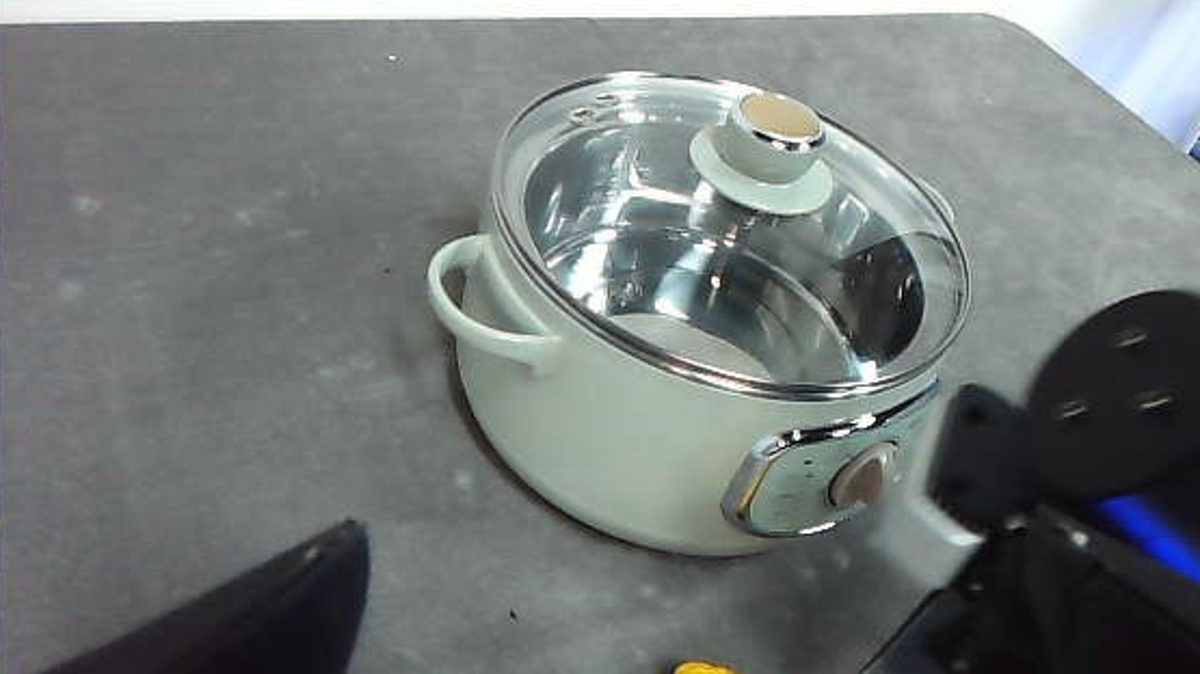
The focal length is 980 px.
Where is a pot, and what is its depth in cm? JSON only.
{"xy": [705, 320], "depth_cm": 58.9}
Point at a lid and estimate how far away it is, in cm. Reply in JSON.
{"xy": [792, 277], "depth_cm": 57.2}
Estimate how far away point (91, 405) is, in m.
0.463
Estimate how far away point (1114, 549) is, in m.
0.117
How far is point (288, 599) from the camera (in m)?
0.107
